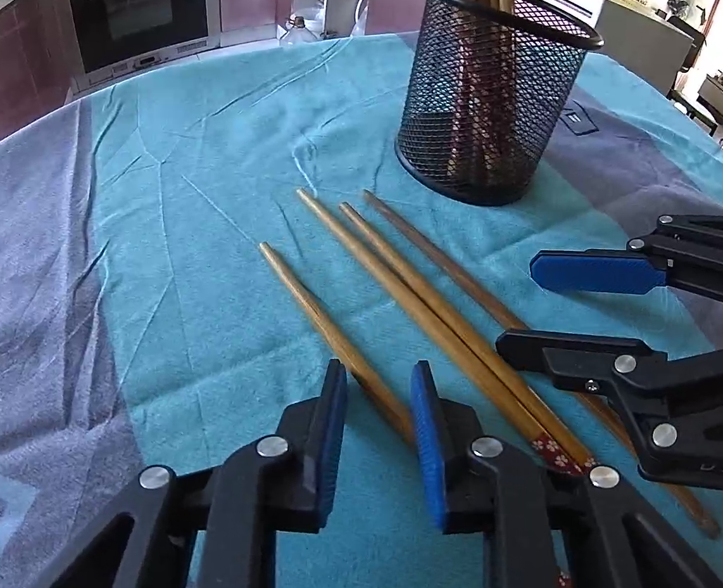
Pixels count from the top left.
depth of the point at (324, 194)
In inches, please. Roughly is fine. Somewhere near 7 inches.
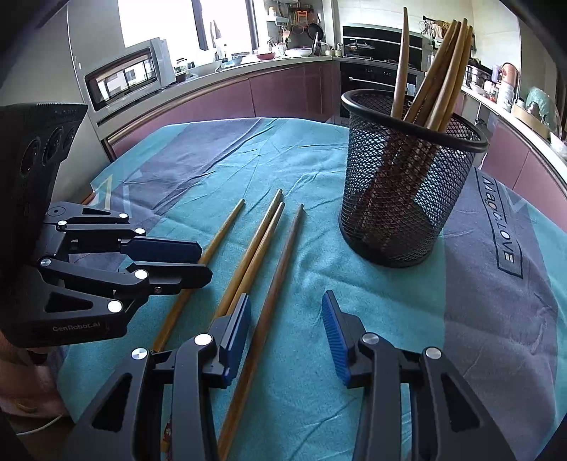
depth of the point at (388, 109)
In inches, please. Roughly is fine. Somewhere near 5 inches.
